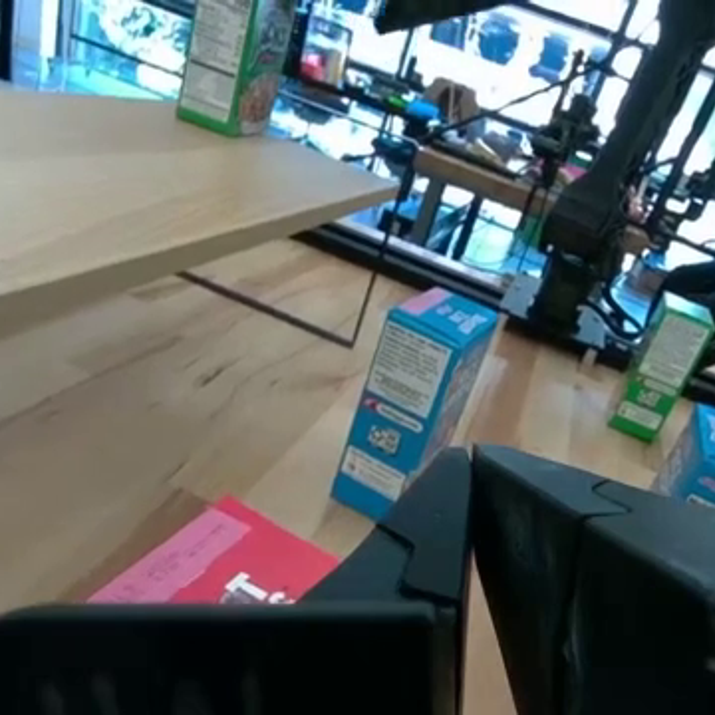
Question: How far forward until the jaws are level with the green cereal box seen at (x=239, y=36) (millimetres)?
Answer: 370

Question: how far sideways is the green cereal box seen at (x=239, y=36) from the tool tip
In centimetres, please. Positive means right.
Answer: -12.2

